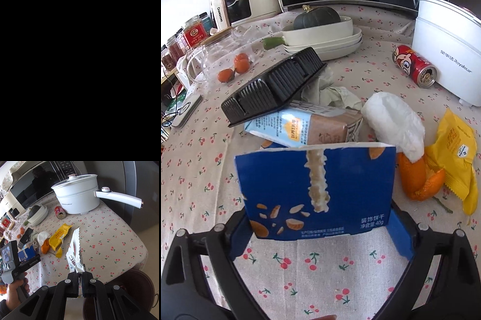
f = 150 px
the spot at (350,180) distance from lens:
0.080 m
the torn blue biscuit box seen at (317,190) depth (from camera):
0.080 m
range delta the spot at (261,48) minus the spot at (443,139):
0.184 m
